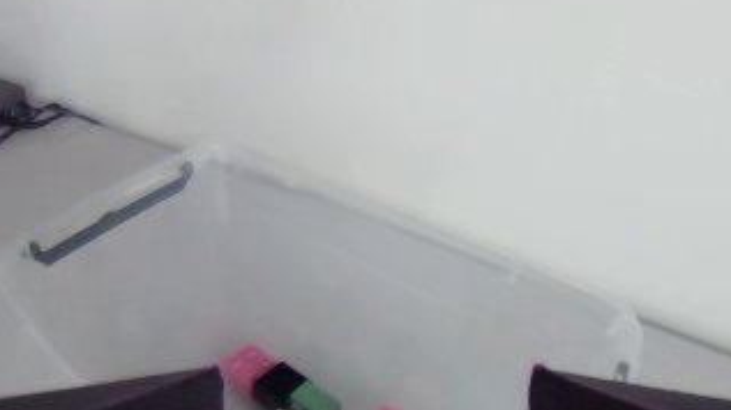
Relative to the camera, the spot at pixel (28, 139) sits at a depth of 0.736 m.
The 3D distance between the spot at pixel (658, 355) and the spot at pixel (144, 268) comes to 0.446 m.
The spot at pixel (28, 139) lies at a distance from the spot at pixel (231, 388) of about 0.633 m.
